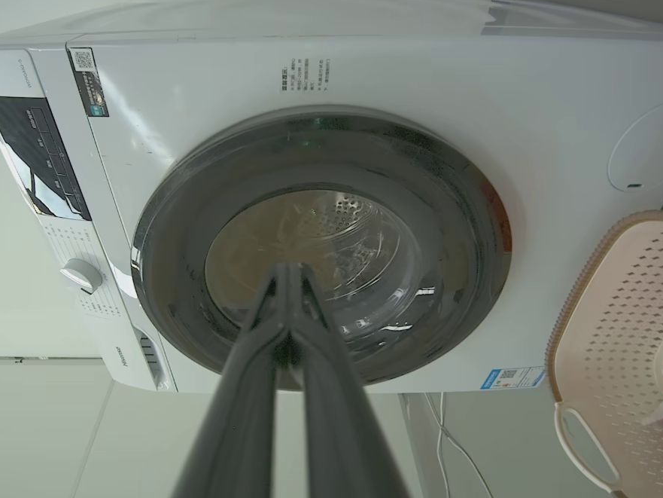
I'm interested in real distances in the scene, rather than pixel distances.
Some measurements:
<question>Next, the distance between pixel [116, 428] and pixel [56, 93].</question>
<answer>148.1 centimetres</answer>
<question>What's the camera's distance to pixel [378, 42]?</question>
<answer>35.6 centimetres</answer>
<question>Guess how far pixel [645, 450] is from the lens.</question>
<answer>48.0 centimetres</answer>
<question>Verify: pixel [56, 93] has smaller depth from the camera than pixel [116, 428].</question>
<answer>yep</answer>
